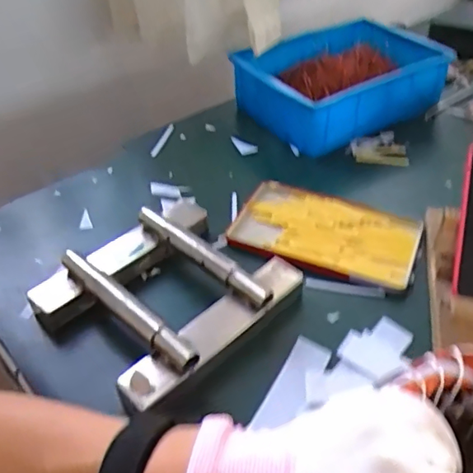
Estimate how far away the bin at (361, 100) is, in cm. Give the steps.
Edge pixels: (241, 110), (455, 54)
Physical size ≈ 32.8 cm
Size in pixels = sqrt((455 - 241)^2 + (110 - 54)^2) = 221 px
Focal length ≈ 530 px
Depth = focal length * physical size / size in pixels = 530 * 32.8 / 221 = 78.7 cm
